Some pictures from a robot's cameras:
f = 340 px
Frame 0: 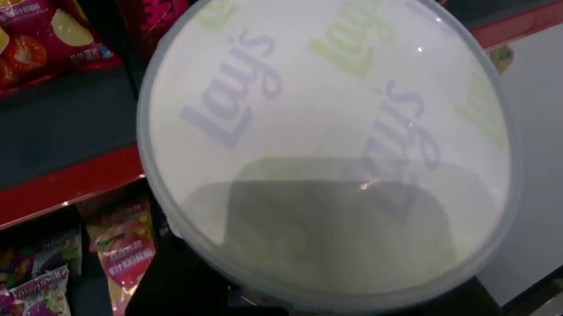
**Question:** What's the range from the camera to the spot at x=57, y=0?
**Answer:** Close to 420 mm.

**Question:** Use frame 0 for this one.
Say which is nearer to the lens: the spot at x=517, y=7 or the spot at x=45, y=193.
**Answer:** I'd say the spot at x=45, y=193.

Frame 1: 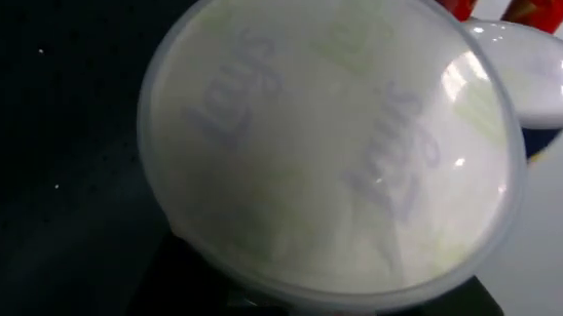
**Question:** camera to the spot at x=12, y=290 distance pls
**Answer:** Close to 274 mm.

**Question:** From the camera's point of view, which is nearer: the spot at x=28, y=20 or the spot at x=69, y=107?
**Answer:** The spot at x=28, y=20 is closer to the camera.

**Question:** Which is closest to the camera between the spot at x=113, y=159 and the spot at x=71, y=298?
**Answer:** The spot at x=71, y=298 is the nearer one.

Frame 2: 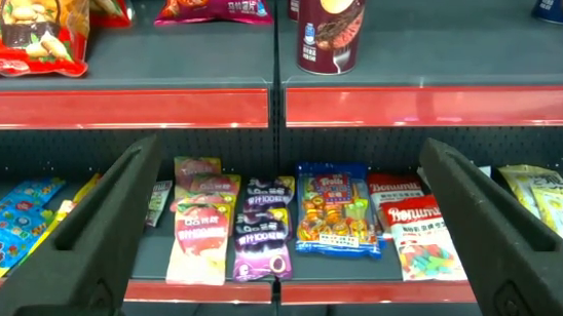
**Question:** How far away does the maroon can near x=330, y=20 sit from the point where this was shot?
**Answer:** About 318 mm.

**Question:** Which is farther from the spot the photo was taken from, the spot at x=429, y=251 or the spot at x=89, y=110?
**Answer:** The spot at x=429, y=251 lies farther out.

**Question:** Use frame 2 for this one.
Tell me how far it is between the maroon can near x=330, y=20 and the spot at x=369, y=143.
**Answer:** It comes to 494 mm.

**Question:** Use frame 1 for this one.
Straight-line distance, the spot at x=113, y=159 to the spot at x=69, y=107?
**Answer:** That's roughly 75 mm.

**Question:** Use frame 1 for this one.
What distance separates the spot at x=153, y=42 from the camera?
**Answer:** Roughly 307 mm.

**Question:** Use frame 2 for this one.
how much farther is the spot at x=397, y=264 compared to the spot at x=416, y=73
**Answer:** About 299 mm.

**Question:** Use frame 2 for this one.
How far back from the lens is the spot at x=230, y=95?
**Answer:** Close to 335 mm.

